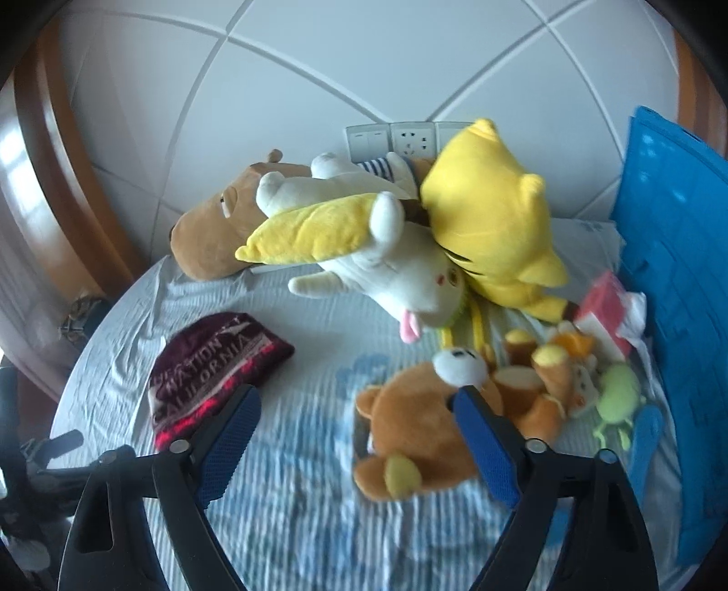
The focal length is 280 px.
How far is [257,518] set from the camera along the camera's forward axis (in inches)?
8.20

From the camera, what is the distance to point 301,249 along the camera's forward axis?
20.2 centimetres

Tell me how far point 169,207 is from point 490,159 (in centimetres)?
68.1

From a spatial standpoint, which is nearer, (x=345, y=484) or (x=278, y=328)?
(x=345, y=484)

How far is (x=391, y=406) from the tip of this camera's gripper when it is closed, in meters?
0.07

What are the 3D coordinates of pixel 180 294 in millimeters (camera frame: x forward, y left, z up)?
(457, 338, 28)

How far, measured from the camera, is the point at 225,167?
48.4 centimetres

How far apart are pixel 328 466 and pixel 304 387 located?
0.318 feet

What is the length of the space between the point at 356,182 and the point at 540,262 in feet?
0.64

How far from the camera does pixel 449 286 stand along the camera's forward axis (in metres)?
0.28

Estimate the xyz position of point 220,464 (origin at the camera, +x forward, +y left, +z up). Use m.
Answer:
(0.072, 0.044, -0.049)

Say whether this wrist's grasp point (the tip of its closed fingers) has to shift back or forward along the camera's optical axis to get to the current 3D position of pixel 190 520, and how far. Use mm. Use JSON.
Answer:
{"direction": "back", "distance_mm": 87}

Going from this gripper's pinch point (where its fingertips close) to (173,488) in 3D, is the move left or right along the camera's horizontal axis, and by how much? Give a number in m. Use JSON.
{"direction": "left", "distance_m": 0.049}

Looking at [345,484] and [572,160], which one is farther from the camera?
[572,160]

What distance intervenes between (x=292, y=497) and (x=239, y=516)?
0.07 meters

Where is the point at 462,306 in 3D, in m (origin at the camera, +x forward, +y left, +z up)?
(0.299, -0.116, 0.004)

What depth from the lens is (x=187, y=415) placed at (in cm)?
27.1

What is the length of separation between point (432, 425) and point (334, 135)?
0.49 metres

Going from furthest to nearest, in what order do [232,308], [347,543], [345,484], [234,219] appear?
1. [232,308]
2. [234,219]
3. [345,484]
4. [347,543]

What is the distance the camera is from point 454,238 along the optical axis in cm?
22.0

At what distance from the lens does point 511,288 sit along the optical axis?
0.880 ft

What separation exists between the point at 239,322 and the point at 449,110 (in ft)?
1.65

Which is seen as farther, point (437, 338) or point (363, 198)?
point (437, 338)

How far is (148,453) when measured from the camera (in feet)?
0.84

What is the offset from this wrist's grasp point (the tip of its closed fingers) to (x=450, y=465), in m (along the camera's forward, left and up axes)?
(0.025, -0.058, -0.064)

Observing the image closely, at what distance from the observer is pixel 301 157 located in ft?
1.58

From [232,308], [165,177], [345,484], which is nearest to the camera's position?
[345,484]
